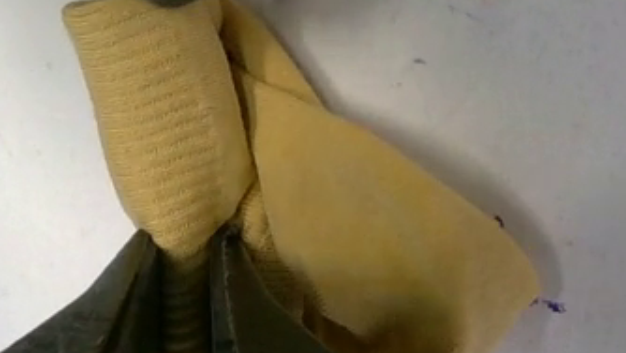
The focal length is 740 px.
Is the closest approach of the TCP's axis to the mustard-tan knitted sock within 2 cm? Return a boolean.
Answer:
False
Quick one: depth of the mustard-tan knitted sock?
Answer:
About 12.9 cm
